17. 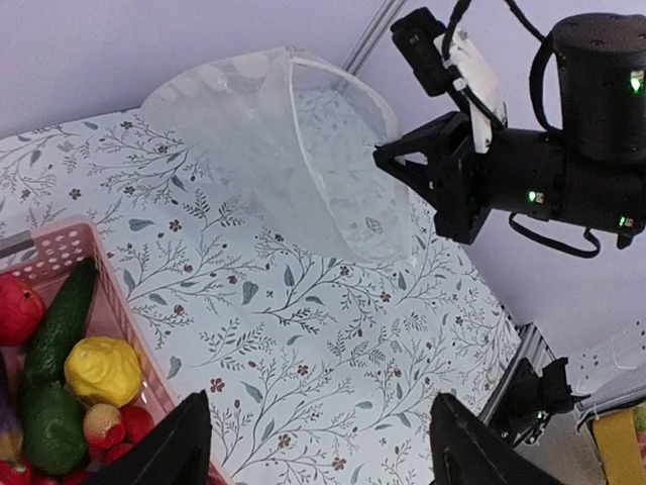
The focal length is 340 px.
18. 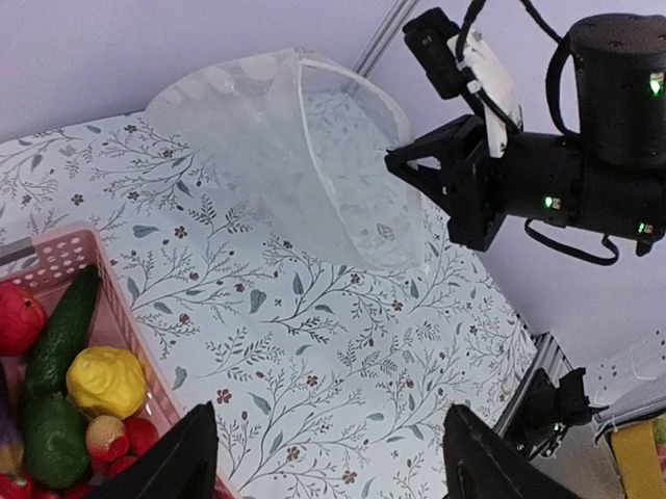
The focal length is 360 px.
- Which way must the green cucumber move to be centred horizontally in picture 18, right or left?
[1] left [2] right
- 2
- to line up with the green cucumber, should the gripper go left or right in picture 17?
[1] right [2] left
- 2
